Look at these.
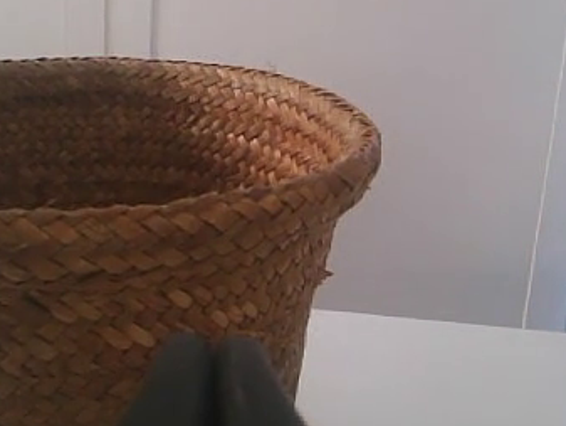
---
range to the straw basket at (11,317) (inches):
9
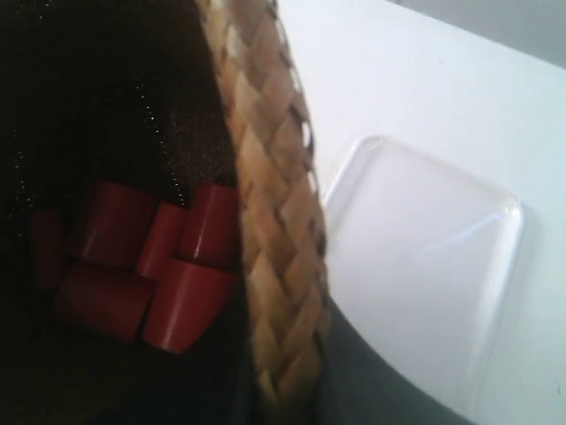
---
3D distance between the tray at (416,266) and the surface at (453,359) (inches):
3
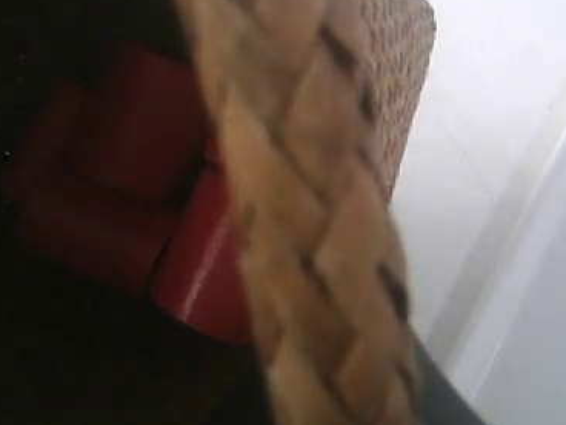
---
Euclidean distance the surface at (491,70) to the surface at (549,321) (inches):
5
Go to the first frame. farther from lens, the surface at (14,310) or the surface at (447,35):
surface at (447,35)
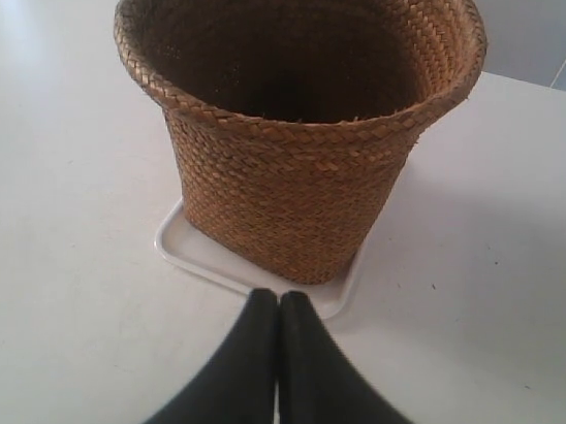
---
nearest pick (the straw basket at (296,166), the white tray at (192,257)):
straw basket
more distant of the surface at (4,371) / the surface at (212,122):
surface at (4,371)
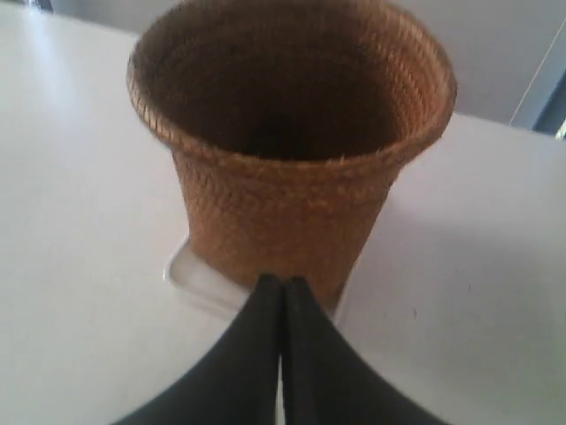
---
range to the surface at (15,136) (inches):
25
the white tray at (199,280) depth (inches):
19
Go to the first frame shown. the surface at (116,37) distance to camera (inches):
40
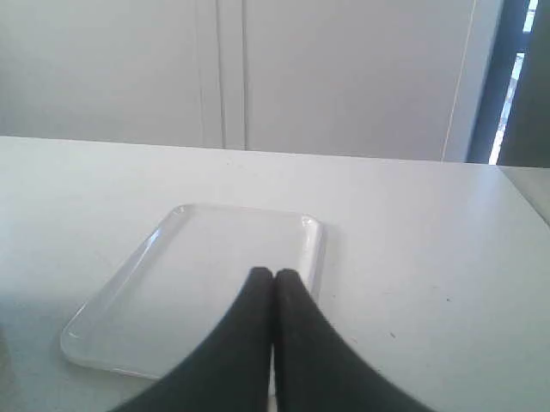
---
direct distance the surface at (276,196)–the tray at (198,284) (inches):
8
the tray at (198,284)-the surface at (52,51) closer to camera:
tray at (198,284)
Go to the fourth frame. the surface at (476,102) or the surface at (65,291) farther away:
surface at (476,102)
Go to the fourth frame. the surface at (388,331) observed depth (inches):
18
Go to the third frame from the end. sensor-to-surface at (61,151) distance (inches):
23
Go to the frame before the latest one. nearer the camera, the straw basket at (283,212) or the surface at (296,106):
straw basket at (283,212)
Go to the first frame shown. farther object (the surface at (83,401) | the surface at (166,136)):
surface at (166,136)
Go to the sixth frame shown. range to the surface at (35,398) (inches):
12
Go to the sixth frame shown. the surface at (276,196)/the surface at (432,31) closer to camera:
surface at (276,196)
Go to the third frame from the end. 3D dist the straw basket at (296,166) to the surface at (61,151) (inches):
15
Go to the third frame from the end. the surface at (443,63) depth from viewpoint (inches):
15
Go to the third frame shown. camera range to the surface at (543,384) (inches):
13
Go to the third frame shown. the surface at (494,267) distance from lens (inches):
14
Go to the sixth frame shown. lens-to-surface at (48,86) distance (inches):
36
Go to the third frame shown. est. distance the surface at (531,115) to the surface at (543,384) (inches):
5
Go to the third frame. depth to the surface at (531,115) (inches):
15
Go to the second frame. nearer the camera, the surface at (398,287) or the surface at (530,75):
surface at (398,287)
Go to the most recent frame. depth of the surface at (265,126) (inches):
35
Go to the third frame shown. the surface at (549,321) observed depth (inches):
13
